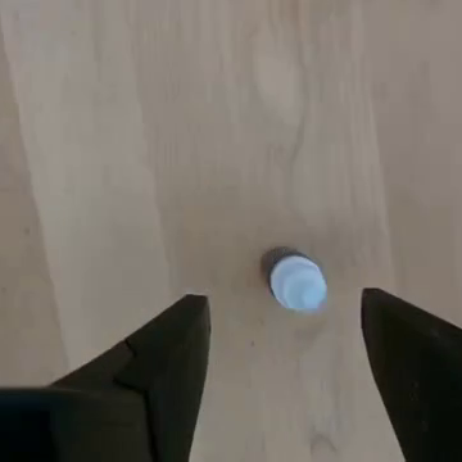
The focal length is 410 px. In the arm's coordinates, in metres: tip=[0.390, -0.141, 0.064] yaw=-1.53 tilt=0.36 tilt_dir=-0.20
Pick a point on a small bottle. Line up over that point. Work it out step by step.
Small bottle: pixel (291, 271)
Where the gripper would land: (275, 290)
Gap right in the image ≈ 0.005 m
Gap up in the image ≈ 0.007 m
Image right, in the arm's axes = (cos(yaw), sin(yaw)) = (cos(-1.53), sin(-1.53)) = (0.041, -0.999)
Image up, in the arm's axes = (-sin(yaw), cos(yaw)) = (0.999, 0.041)
Move = gap right * image right + gap up * image up = 0.005 * (0.041, -0.999) + 0.007 * (0.999, 0.041) = (0.007, -0.005) m
Target = tip + move = (0.390, -0.141) + (0.007, -0.005) = (0.397, -0.146) m
Length of the move = sqrt(0.007^2 + (-0.005)^2) = 0.009 m
Lined up before the move (within 0.02 m)? 0.009 < 0.02, so yes
